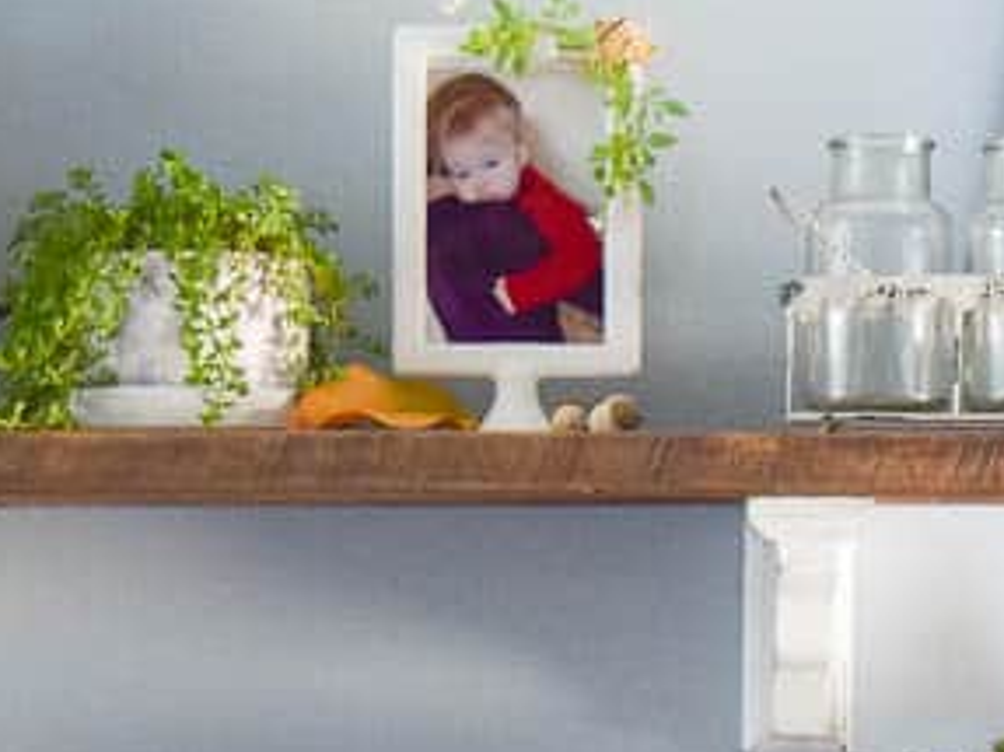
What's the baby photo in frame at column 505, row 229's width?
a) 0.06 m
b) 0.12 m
b

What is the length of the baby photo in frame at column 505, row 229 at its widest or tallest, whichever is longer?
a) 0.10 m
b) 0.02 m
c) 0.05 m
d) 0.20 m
d

